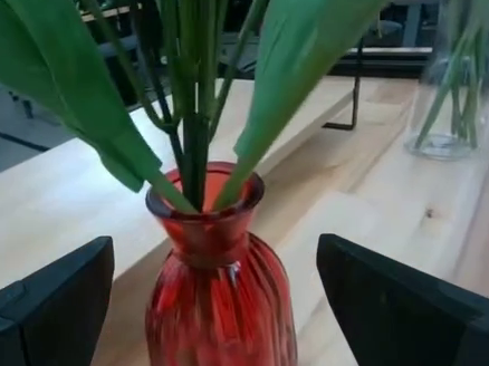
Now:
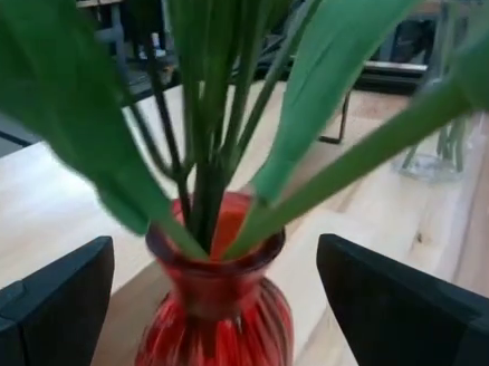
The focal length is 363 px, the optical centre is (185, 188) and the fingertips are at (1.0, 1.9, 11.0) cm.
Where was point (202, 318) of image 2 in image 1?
[198, 268]
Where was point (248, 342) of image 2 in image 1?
[240, 289]
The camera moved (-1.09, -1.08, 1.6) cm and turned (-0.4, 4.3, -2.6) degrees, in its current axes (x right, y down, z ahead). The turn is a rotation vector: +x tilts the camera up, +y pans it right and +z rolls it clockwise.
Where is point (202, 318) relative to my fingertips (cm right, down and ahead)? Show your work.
Same point in image 1: (198, 268)
Lens distortion: small
With the camera's turn undone = (198, 268) rotated by (0.4, -4.3, 2.6) degrees = (167, 265)
Shift in y = 265 - 318 = -53 px
Pixels from centre = 265 - 188 = 77 px
Depth = (focal length * move down - pixels from centre * move ahead) / shift = (363 * (-1.08) - 77 * 1.6) / (-53) = (-392.04 - 123.2) / (-53) = -515.24 / (-53) = 9.7 cm
Right of the camera = (x - centre x) * depth / focal length = (202 - 185) * 9.7 / 363 = 0.5 cm
Down from the camera = (y - centre y) * depth / focal length = (318 - 188) * 9.7 / 363 = 3.5 cm
From the fingertips = (right, down, depth) - fingertips = (0.5, 3.5, 9.7) - (1.0, 1.9, 11.0) = (-0.5, 1.6, -1.3) cm
Between the fingers? maybe
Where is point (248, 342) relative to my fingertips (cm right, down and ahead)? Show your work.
Same point in image 1: (240, 289)
Lens distortion: small
With the camera's turn undone = (240, 289) rotated by (0.4, -4.3, 2.6) degrees = (208, 287)
Shift in y = 287 - 342 = -55 px
Pixels from centre = 287 - 188 = 99 px
Depth = (focal length * move down - pixels from centre * move ahead) / shift = (363 * (-1.08) - 99 * 1.6) / (-55) = (-392.04 - 158.4) / (-55) = -550.44 / (-55) = 10.0 cm
Right of the camera = (x - centre x) * depth / focal length = (248 - 185) * 10.0 / 363 = 1.7 cm
Down from the camera = (y - centre y) * depth / focal length = (342 - 188) * 10.0 / 363 = 4.2 cm
From the fingertips = (right, down, depth) - fingertips = (1.7, 4.2, 10.0) - (1.0, 1.9, 11.0) = (0.7, 2.3, -1.0) cm
Between the fingers? no
